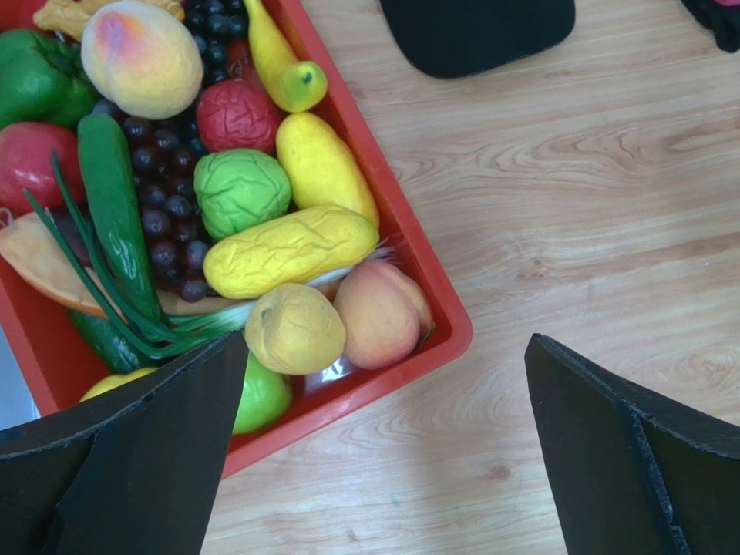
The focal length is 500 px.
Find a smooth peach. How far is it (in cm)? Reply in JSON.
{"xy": [381, 312], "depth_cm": 34.7}
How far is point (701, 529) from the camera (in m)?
0.066
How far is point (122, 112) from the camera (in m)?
0.372
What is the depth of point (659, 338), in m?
0.420
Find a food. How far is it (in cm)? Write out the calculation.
Position in the image: (287, 249)
Edges: (207, 279), (369, 223)
Apparent size = √((369 − 207)² + (279 − 223)²) = 171 px
Physical size ≈ 11.8 cm
Depth = focal length × physical size / apparent size = 500 × 11.8 / 171 = 34.5 cm
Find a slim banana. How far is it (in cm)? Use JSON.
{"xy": [283, 52], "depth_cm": 39.8}
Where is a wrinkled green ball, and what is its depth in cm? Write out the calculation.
Position in the image: (242, 191)
Edges: (198, 204), (283, 169)
Apparent size = √((283 − 198)² + (204 − 169)²) = 92 px
Physical size ≈ 6.4 cm
Depth = focal length × physical size / apparent size = 500 × 6.4 / 92 = 34.8 cm
